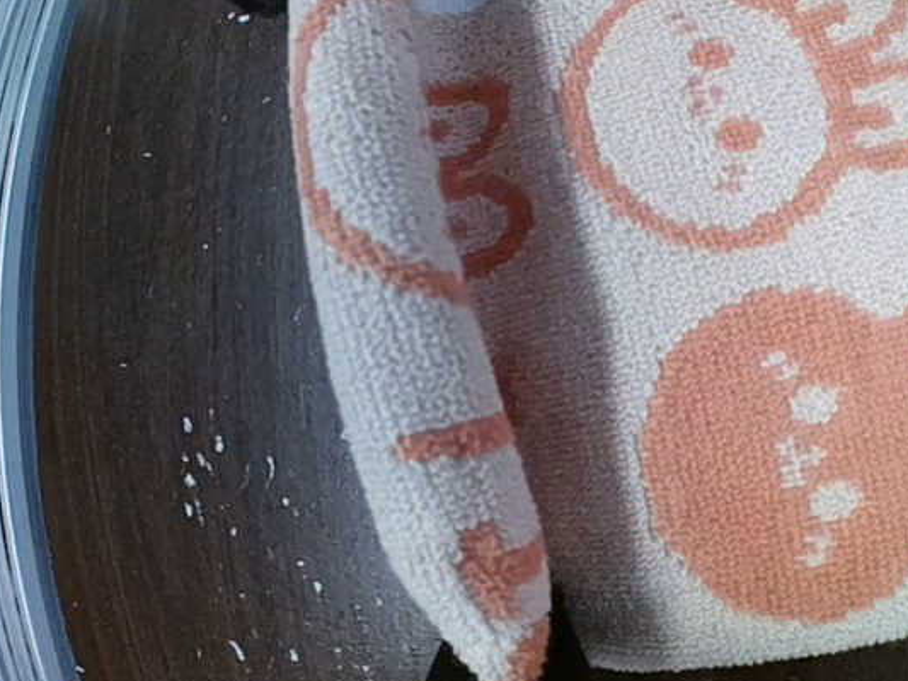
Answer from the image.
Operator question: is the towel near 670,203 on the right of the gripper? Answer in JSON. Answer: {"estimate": true}
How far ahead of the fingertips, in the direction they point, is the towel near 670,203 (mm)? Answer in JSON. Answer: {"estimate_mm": 22}
